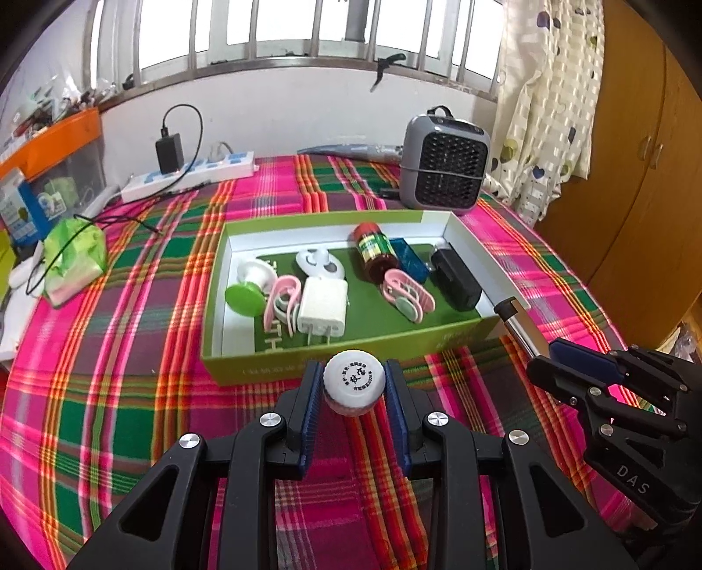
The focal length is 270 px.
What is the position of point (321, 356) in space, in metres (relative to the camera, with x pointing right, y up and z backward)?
(-0.016, -0.033, -0.151)

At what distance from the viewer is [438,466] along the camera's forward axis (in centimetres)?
6.5

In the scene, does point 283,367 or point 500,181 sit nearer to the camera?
point 283,367

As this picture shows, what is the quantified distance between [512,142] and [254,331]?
27.37 inches

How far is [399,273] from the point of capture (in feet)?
0.73

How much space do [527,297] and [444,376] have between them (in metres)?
0.15

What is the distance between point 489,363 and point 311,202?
267 mm

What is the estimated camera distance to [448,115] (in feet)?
0.96

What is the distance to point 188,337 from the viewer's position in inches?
7.00

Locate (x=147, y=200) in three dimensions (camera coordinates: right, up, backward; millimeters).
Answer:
(-331, 159, -328)

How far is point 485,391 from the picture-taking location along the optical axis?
17.0cm

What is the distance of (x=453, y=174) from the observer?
29.1 centimetres

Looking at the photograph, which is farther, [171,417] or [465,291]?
[465,291]

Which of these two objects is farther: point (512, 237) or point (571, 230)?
point (571, 230)

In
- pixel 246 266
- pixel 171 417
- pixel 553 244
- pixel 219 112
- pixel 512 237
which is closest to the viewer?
pixel 171 417

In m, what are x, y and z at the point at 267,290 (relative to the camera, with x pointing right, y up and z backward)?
(-0.063, 0.006, -0.199)

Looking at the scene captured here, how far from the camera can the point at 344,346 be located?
0.15 metres

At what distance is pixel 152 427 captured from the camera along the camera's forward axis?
12.7 centimetres

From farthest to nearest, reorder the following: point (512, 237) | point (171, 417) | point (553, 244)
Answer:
point (553, 244), point (512, 237), point (171, 417)

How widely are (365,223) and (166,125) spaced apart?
556 millimetres

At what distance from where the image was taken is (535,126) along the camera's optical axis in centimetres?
46.1

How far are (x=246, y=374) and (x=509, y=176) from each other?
0.72m
